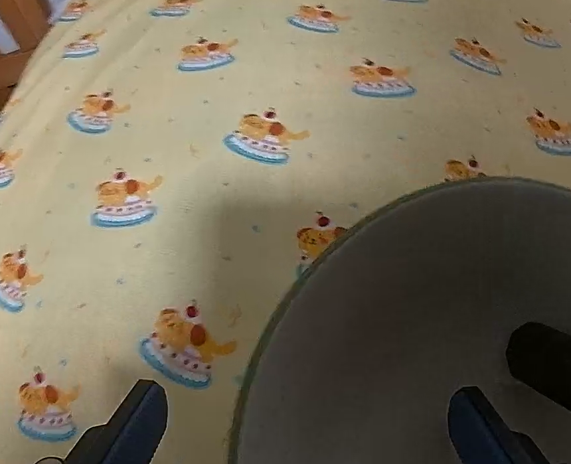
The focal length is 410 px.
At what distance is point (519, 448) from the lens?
0.071 meters

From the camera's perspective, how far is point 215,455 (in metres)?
0.157

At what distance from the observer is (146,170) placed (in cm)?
22.1

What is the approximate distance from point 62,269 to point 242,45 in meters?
0.185

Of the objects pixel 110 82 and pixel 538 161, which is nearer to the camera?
pixel 538 161

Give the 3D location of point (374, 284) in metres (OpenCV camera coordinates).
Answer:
(0.021, 0.012, 0.094)

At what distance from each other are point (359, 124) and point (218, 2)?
17.0 centimetres

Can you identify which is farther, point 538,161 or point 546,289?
point 538,161

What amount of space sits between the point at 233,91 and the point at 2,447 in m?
0.248

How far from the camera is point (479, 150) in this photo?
21.5 cm

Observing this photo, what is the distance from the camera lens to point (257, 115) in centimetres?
23.3

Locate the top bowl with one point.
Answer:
(434,310)

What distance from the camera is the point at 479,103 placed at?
230mm

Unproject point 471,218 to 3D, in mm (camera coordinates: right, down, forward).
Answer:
(46, -4, 94)

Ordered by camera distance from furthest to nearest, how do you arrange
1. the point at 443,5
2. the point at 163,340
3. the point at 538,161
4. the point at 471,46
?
the point at 443,5, the point at 471,46, the point at 538,161, the point at 163,340

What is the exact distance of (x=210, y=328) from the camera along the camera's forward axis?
0.181 meters

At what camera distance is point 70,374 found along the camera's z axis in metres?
0.175

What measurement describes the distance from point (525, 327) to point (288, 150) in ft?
0.497
